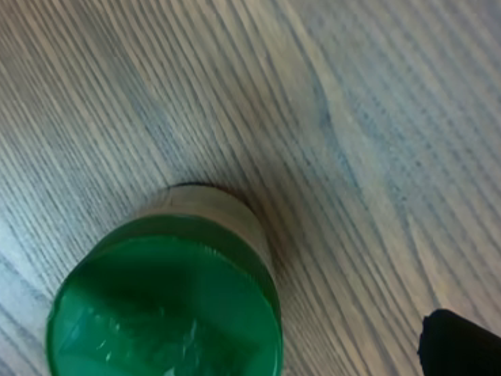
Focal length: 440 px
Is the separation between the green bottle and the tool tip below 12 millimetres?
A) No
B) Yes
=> A) No
